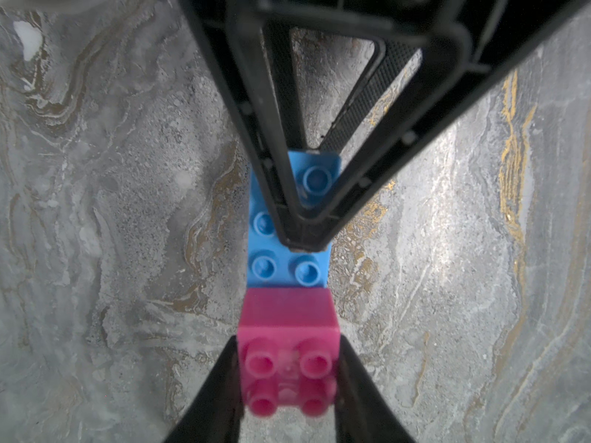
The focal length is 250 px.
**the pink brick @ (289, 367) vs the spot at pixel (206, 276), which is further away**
spot at pixel (206, 276)

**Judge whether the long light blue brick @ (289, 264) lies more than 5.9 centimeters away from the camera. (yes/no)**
yes

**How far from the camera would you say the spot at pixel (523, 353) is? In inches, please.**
7.4

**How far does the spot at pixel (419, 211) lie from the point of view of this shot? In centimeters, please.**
16.2

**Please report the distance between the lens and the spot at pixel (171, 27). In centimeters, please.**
13.9

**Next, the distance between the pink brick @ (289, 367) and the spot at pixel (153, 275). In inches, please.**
6.0

